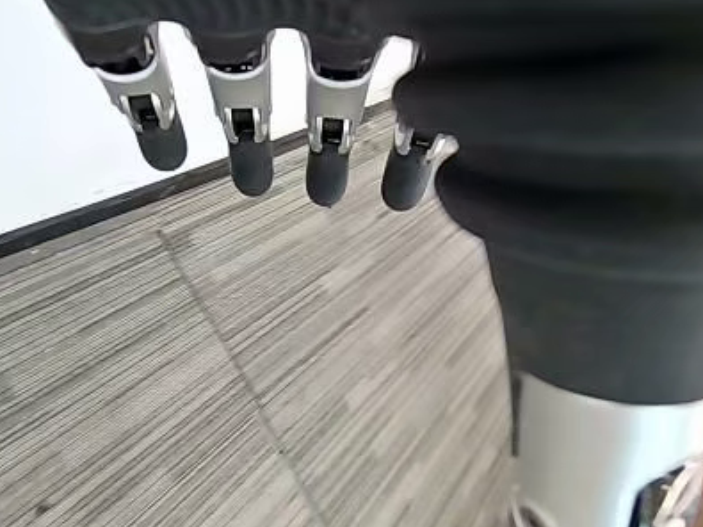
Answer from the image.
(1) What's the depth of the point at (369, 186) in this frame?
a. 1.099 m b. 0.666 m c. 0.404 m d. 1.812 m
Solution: a. 1.099 m
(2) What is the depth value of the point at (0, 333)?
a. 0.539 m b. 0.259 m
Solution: a. 0.539 m
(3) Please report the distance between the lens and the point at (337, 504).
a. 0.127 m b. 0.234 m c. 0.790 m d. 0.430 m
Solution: c. 0.790 m
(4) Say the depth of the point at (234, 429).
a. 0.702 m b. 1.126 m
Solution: a. 0.702 m
